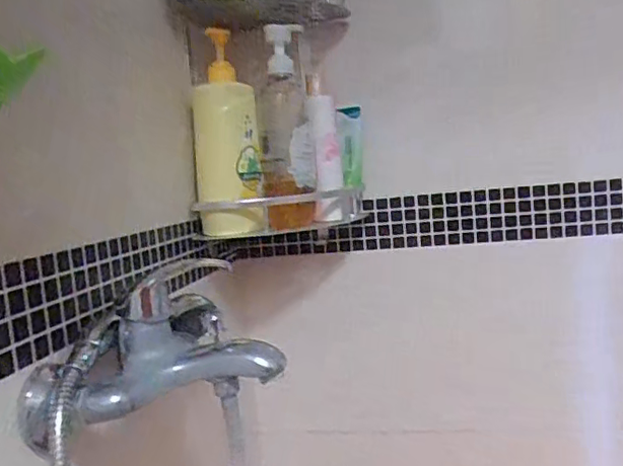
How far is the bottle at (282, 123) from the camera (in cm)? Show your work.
Edges: (276, 24), (291, 229)
Actual span ≈ 28.1 cm
Apparent span = √((291 − 276)² + (229 − 24)²) = 206 px
Focal length ≈ 600 px
Depth = focal length × actual span / apparent span = 600 × 28.1 / 206 = 81.8 cm
